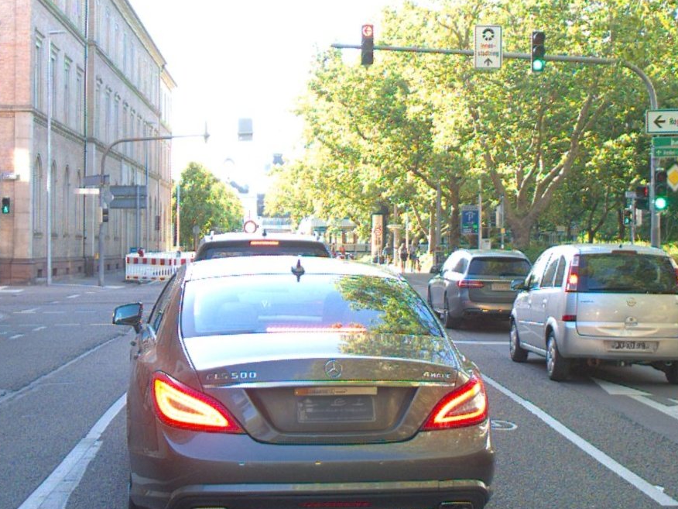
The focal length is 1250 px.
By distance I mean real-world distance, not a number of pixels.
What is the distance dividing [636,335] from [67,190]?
40849 millimetres

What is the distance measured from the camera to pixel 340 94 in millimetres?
71472

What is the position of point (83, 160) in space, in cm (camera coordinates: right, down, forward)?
(-1141, -398, 5553)

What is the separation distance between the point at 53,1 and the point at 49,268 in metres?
9.89

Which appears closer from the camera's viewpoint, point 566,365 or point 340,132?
point 566,365

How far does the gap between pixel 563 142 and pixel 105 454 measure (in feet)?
177

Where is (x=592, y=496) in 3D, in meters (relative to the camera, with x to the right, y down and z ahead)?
(1.58, 1.43, 7.84)

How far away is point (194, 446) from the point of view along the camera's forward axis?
5.71 m

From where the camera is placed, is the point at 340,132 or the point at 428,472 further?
the point at 340,132

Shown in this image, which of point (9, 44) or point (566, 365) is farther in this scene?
point (9, 44)

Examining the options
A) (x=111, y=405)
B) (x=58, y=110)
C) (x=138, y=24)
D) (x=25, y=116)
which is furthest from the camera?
(x=138, y=24)

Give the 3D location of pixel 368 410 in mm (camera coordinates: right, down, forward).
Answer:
(138, 683, 5759)

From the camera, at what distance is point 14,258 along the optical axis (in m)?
43.8

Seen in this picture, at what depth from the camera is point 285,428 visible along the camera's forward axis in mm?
5643

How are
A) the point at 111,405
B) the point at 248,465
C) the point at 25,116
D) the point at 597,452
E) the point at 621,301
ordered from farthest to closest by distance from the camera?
the point at 25,116, the point at 621,301, the point at 111,405, the point at 597,452, the point at 248,465

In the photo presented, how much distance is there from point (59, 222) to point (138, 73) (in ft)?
82.8

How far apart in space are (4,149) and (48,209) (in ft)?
13.7

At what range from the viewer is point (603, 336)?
14.5 metres

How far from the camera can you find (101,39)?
194 feet

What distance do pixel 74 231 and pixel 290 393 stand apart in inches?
1927

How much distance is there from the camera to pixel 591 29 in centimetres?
4888

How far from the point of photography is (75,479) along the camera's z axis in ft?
27.4

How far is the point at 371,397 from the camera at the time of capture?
18.8 ft
